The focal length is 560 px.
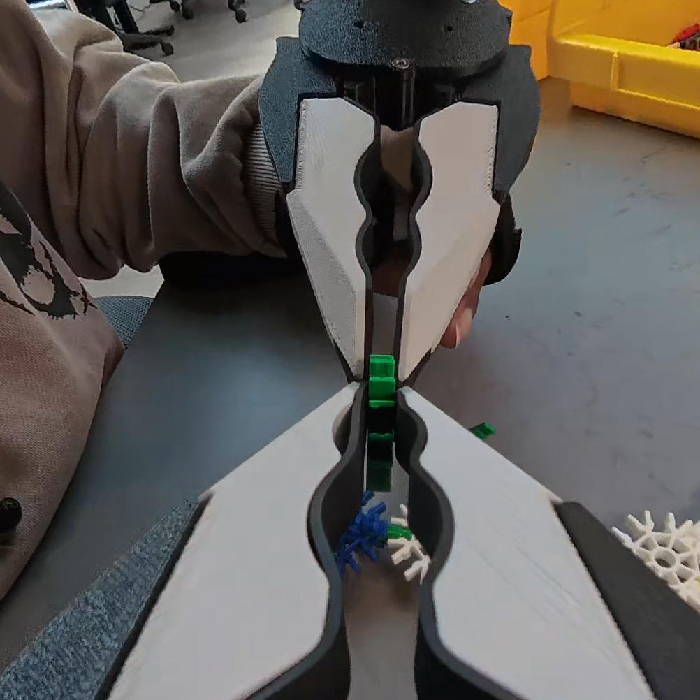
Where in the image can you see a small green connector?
(380, 453)

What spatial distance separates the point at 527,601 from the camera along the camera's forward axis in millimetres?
71

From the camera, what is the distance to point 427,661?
0.067 m

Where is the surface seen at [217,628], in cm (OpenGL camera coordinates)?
(-1.7, -3.7, -6.9)

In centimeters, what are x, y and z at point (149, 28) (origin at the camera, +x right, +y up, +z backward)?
(-127.9, 201.0, -428.0)

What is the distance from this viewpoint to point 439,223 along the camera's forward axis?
6.71 inches

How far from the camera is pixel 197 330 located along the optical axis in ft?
1.165

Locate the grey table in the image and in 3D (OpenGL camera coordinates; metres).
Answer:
(659, 304), at (0.156, 0.019, -0.280)

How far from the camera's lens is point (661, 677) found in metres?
0.059

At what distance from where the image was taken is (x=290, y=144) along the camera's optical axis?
0.630ft

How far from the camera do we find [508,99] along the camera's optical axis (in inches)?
7.84

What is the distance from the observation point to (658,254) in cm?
31.0
